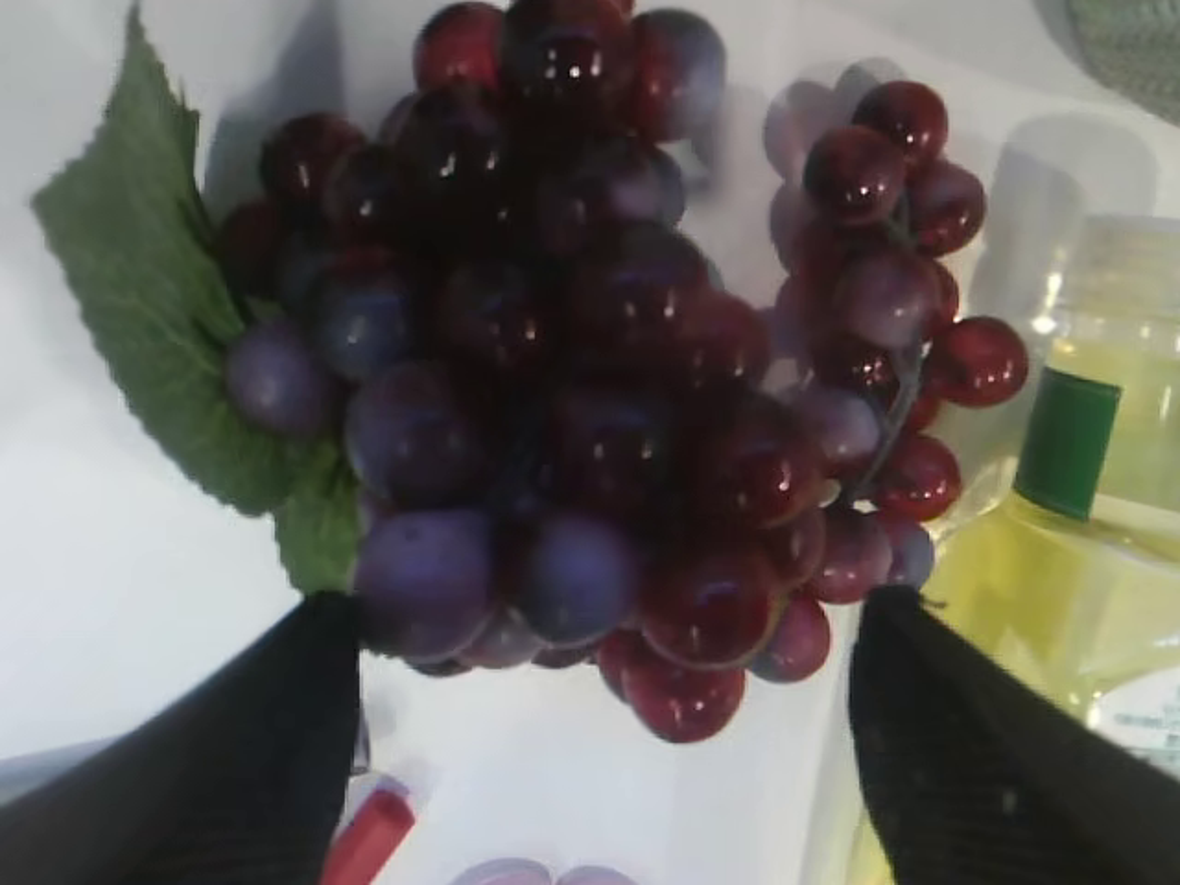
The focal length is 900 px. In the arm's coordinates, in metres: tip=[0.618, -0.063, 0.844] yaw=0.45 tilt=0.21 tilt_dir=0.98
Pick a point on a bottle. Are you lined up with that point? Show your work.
Bottle: at (1059, 581)
Where the gripper would land: (608, 651)
Offset right in the picture ≈ 0.096 m
Offset up in the picture ≈ -0.014 m (measured in the arm's xy plane; from this camera angle, the point appears above the landing spot)
Picture right, in the arm's axes = (cos(yaw), sin(yaw)) = (cos(0.45), sin(0.45)) = (0.900, 0.435)
Picture up, in the arm's axes = (-sin(yaw), cos(yaw)) = (-0.435, 0.900)
Move = offset right × picture right + offset up × picture up = 0.096 × (0.900, 0.435) + (-0.014) × (-0.435, 0.900) = (0.092, 0.029) m
New position = tip + move = (0.618, -0.063) + (0.092, 0.029) = (0.710, -0.034) m
Length of the move = √(0.092² + 0.029²) = 0.096 m
Lined up (within 0.02 m)? 0.096 ≥ 0.02, so no
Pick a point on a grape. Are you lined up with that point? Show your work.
Grape: at (424, 563)
Where the gripper would land: (608, 651)
Offset right in the picture ≈ -0.023 m
Offset up in the picture ≈ 0.016 m
Picture right, in the arm's axes = (cos(yaw), sin(yaw)) = (cos(0.45), sin(0.45)) = (0.900, 0.435)
Picture up, in the arm's axes = (-sin(yaw), cos(yaw)) = (-0.435, 0.900)
Move = offset right × picture right + offset up × picture up = -0.023 × (0.900, 0.435) + 0.016 × (-0.435, 0.900) = (-0.028, 0.004) m
New position = tip + move = (0.618, -0.063) + (-0.028, 0.004) = (0.590, -0.059) m
Length of the move = √((-0.028)² + 0.004²) = 0.028 m
Lined up (within 0.02 m)? 0.028 ≥ 0.02, so no
